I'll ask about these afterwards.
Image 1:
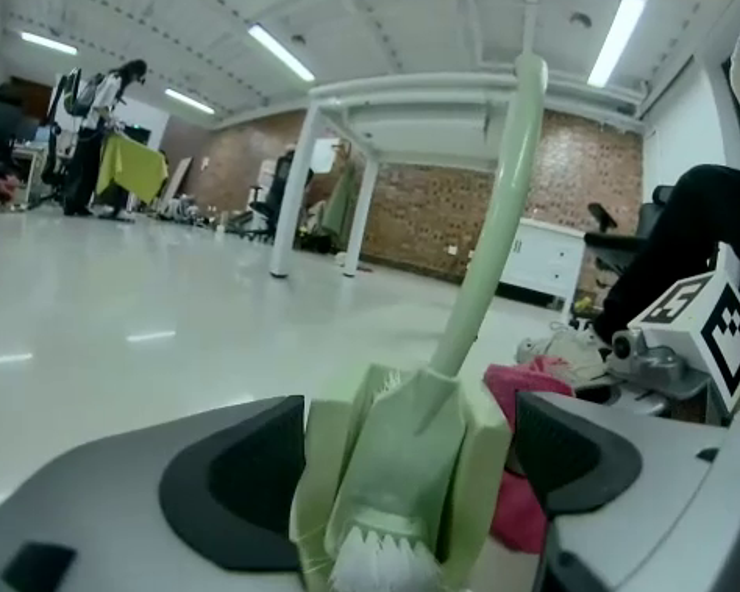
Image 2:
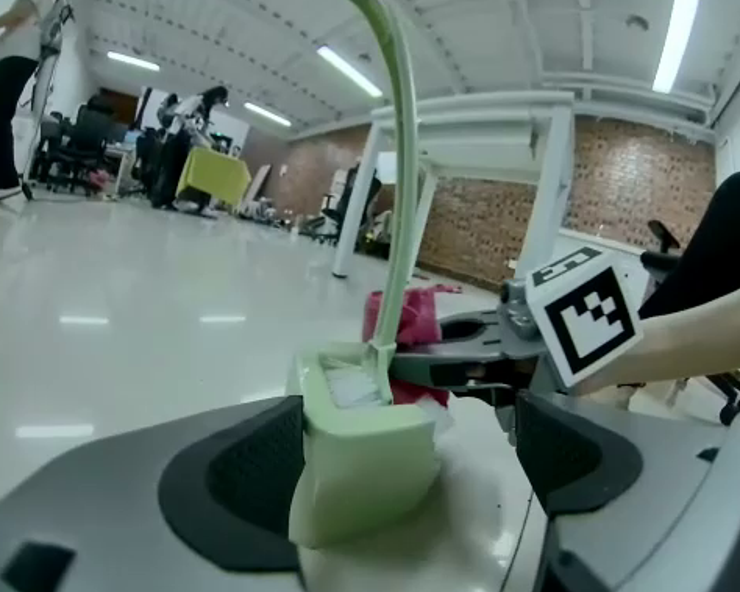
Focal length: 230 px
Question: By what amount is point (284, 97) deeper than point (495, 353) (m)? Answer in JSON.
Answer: {"result_m": 4.06}

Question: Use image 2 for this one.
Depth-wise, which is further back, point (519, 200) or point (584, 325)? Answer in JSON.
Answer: {"result": "point (519, 200)"}

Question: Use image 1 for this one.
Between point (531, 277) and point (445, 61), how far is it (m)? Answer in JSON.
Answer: {"result_m": 2.97}

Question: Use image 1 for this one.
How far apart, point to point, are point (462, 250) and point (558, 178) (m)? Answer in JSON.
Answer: {"result_m": 1.43}

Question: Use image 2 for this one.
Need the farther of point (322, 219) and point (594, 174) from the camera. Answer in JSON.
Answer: {"result": "point (322, 219)"}

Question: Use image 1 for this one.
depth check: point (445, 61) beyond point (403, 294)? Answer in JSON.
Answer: {"result": true}

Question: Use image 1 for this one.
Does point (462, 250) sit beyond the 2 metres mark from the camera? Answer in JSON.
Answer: {"result": true}

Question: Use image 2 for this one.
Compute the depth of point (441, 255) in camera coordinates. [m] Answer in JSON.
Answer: {"result_m": 2.98}

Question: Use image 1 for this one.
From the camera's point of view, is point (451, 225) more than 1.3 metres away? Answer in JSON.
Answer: {"result": true}

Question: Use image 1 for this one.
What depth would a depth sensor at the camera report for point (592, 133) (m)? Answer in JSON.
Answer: {"result_m": 1.67}

